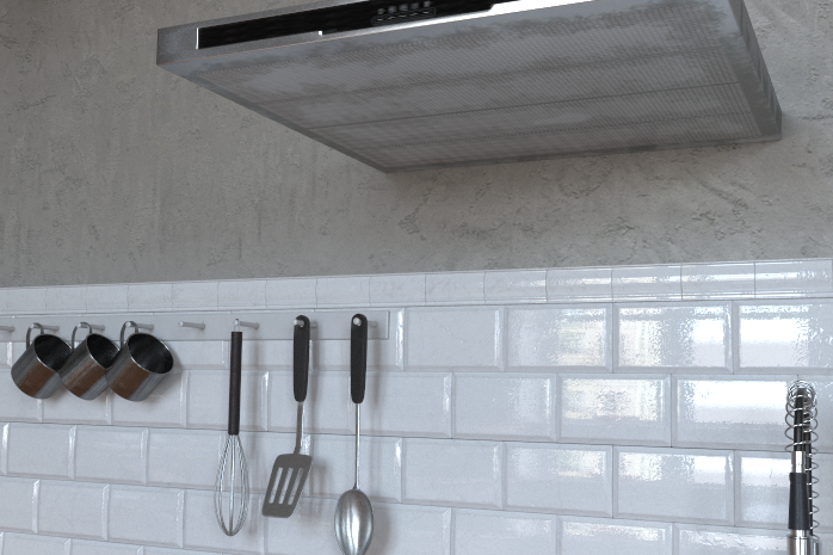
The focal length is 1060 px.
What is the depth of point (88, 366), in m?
2.124
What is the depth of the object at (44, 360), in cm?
223.6
